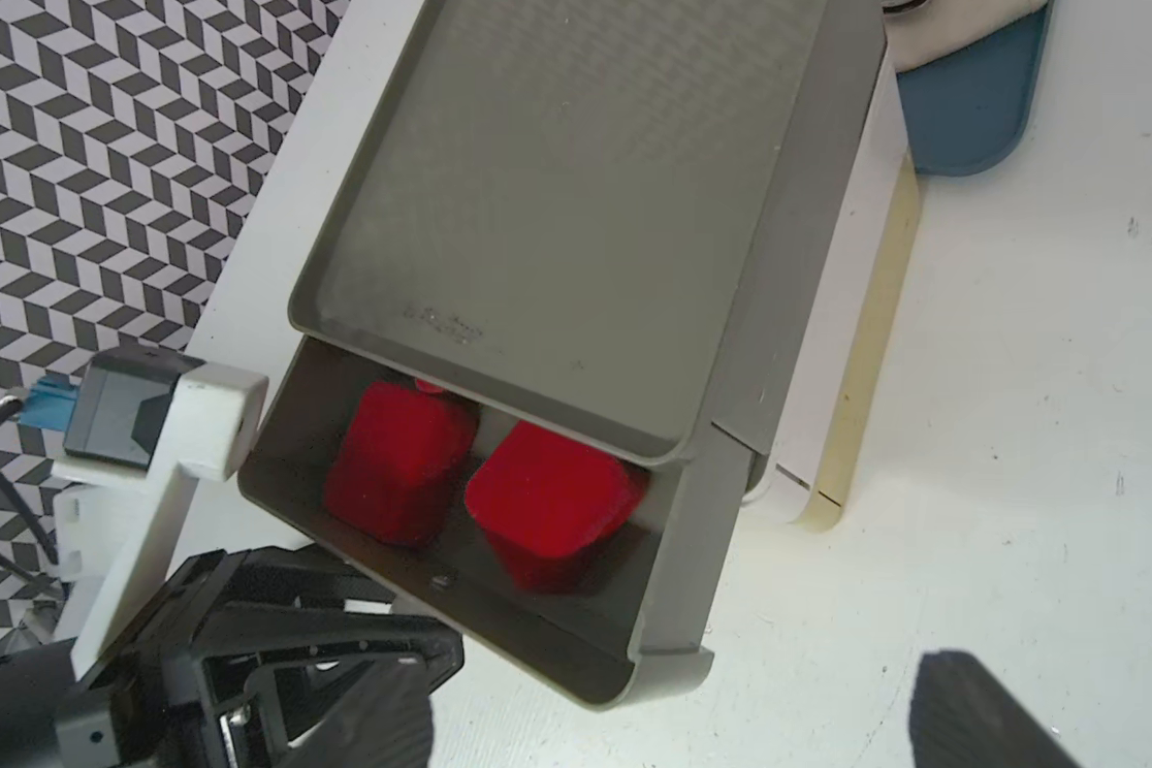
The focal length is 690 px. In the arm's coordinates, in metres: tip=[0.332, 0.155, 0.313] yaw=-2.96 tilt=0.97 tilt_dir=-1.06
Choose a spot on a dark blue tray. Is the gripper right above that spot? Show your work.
Dark blue tray: pixel (969, 96)
Where the gripper would land: (883, 649)
Gap right in the image ≈ 0.090 m
Gap up in the image ≈ 0.281 m
Image right, in the arm's axes = (cos(yaw), sin(yaw)) = (cos(-2.96), sin(-2.96)) = (-0.984, -0.181)
Image up, in the arm's axes = (-sin(yaw), cos(yaw)) = (0.181, -0.984)
Move = gap right * image right + gap up * image up = 0.090 * (-0.984, -0.181) + 0.281 * (0.181, -0.984) = (-0.038, -0.293) m
Goal = tip + move = (0.332, 0.155) + (-0.038, -0.293) = (0.294, -0.138) m
Distance to move = sqrt((-0.038)^2 + (-0.293)^2) = 0.295 m
Lined up (within 0.02 m)? 0.295 >= 0.02, so no
